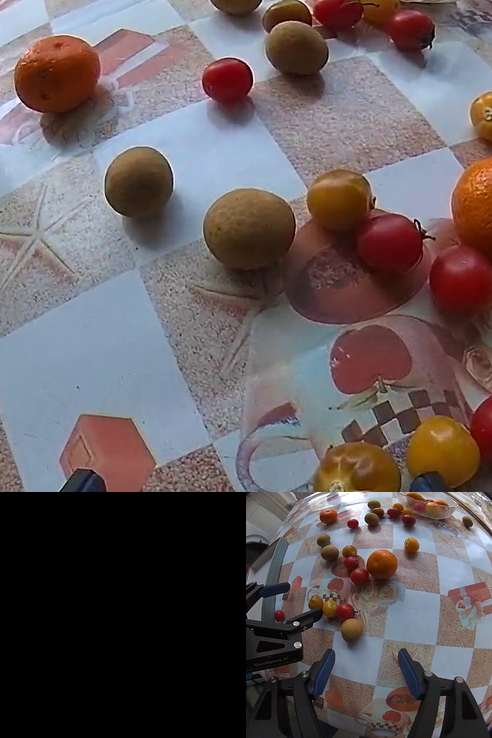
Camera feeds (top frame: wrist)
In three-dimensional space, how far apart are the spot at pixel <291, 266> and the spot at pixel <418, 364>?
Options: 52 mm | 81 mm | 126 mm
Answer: 52 mm
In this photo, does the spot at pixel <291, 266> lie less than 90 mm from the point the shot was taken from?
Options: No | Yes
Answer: No
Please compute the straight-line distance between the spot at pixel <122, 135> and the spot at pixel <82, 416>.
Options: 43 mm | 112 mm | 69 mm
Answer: 112 mm
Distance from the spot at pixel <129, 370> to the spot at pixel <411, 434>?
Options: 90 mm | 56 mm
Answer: 90 mm
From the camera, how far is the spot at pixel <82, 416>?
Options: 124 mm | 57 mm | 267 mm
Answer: 124 mm
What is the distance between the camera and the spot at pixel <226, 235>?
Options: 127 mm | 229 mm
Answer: 127 mm
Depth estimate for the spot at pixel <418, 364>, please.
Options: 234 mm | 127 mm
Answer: 127 mm
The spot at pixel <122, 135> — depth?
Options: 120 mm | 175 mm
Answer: 175 mm
